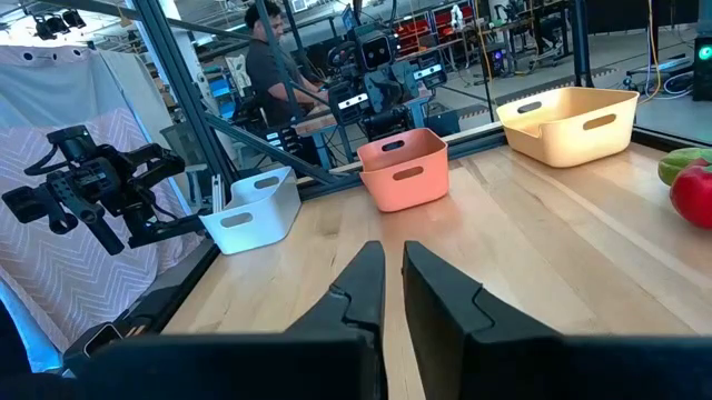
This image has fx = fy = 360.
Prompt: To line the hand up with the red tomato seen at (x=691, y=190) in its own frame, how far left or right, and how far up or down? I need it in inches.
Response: 11.8 inches right; 2.1 inches down

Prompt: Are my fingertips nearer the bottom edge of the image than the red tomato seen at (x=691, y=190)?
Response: yes

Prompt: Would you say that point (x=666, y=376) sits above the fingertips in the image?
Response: no

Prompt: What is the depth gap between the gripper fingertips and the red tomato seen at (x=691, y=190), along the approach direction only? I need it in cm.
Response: 21.5 centimeters

